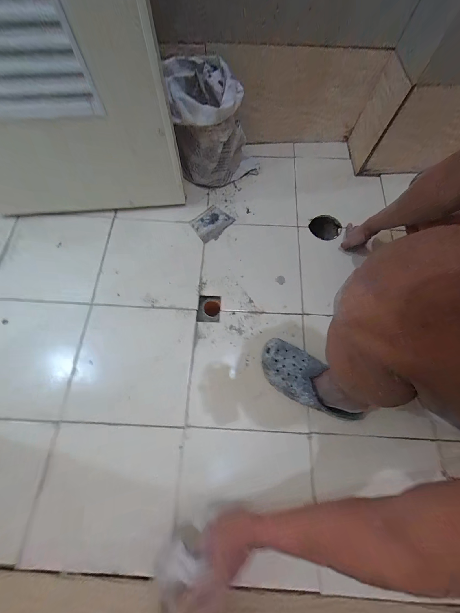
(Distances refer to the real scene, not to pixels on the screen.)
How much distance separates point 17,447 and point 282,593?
2.116ft

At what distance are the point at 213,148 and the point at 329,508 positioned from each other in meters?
0.81

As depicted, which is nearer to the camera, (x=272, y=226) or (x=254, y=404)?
(x=254, y=404)

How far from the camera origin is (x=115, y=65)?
0.54m

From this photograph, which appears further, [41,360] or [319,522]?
[41,360]

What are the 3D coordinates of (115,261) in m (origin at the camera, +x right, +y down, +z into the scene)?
(-0.343, -0.135, 0.690)

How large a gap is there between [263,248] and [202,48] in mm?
520

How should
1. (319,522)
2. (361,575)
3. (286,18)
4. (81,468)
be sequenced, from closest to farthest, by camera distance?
1. (361,575)
2. (319,522)
3. (81,468)
4. (286,18)

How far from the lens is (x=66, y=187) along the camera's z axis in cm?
66.2

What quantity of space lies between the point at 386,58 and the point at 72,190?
3.084ft

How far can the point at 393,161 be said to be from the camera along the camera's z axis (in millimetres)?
751

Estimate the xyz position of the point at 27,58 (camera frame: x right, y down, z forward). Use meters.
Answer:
(-0.363, -0.445, 0.413)

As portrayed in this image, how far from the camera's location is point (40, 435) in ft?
1.77

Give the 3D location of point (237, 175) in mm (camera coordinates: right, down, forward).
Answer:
(26, -446, 786)

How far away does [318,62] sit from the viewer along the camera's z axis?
0.64m

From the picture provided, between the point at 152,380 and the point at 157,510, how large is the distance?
0.27 m

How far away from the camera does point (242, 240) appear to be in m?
0.73

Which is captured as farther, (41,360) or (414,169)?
(414,169)

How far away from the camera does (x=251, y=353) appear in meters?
0.61

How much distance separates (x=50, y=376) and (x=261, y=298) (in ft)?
1.96

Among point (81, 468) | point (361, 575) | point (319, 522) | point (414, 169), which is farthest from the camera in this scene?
point (414, 169)

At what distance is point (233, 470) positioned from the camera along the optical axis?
0.52m

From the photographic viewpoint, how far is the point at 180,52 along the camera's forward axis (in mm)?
575
